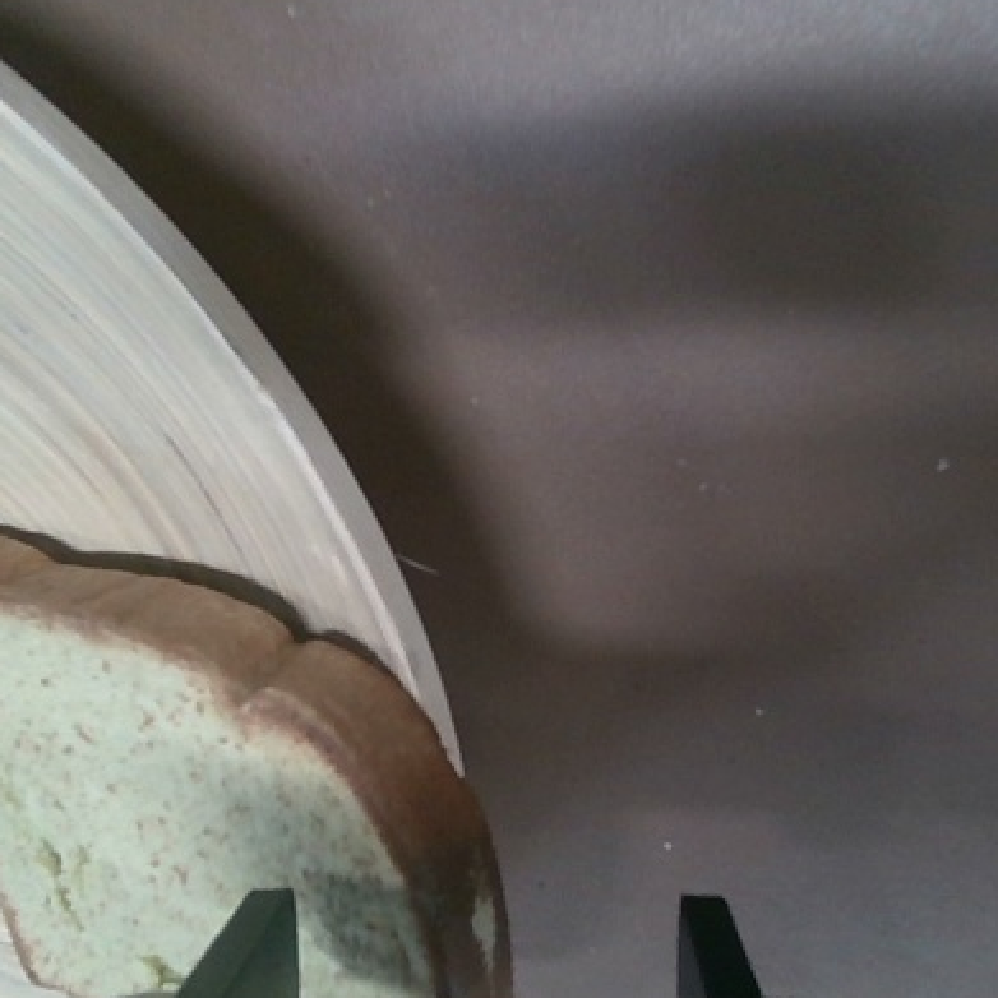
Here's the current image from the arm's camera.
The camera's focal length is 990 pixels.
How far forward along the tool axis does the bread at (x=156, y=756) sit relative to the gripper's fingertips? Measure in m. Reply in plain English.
The along-axis distance from the fingertips to the bread at (x=156, y=756) works out to 0.008 m.

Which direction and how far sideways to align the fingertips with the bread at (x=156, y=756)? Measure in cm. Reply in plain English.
The left/right gap between the gripper fingers and the bread at (x=156, y=756) measures 5.7 cm left.

